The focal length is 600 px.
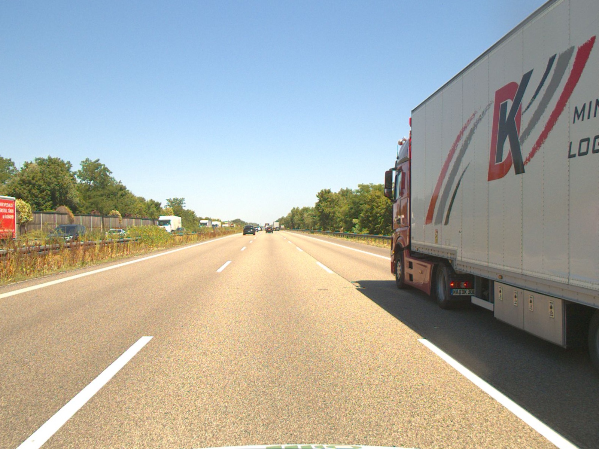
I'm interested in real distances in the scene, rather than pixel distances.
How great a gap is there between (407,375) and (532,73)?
13.0ft

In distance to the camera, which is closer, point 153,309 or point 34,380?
point 34,380

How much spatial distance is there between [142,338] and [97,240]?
2110cm

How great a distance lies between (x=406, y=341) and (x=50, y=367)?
4329mm

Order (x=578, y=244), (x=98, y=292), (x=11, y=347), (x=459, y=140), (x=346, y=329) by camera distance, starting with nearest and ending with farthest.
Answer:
(x=578, y=244), (x=11, y=347), (x=346, y=329), (x=459, y=140), (x=98, y=292)

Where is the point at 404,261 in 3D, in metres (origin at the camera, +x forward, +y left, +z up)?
(14.90, -2.56, -0.86)

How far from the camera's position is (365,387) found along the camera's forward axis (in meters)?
5.65

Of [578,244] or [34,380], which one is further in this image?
[578,244]

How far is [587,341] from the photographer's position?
6373 mm

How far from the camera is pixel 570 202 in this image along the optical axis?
261 inches

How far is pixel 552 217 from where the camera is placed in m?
7.07

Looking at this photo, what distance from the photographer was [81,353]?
6.90 meters

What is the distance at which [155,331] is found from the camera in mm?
8356

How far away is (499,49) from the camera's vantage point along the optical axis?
864cm

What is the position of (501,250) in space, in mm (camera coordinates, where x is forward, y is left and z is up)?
(8588, -2834, -342)

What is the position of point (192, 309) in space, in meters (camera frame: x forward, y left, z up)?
(10.54, 1.88, -1.42)

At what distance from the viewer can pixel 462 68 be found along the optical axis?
10153 mm

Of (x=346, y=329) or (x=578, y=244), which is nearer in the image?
(x=578, y=244)

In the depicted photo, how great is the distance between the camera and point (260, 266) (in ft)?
70.2

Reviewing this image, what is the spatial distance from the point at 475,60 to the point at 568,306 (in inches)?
175

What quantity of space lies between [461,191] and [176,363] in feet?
19.5

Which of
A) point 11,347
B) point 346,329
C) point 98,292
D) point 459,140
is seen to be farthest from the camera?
point 98,292

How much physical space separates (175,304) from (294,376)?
18.3ft
